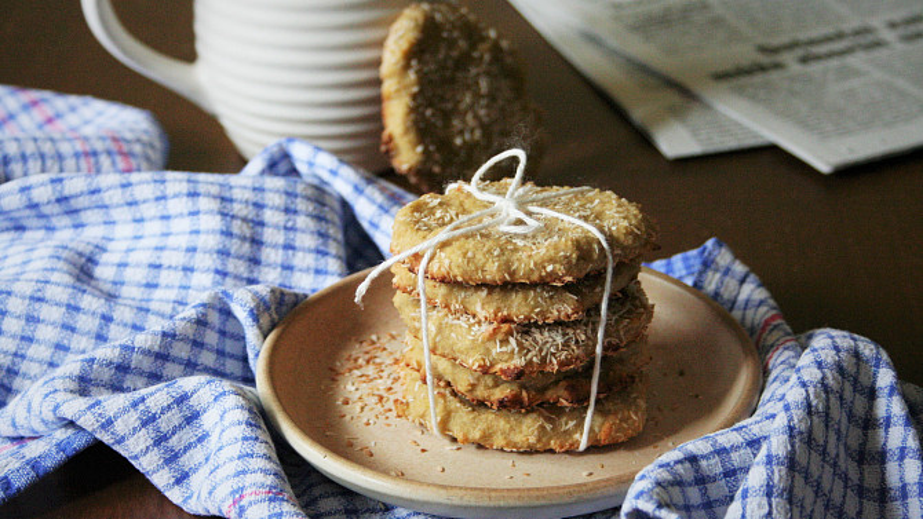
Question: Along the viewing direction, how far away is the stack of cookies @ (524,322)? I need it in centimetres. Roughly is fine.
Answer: about 41 centimetres

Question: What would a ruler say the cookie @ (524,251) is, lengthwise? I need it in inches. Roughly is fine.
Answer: about 3 inches

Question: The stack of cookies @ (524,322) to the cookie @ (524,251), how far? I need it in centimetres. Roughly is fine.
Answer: about 2 centimetres

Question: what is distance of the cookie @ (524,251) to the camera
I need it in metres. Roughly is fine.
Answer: about 0.40 metres

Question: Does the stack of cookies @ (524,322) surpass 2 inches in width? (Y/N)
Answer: Y

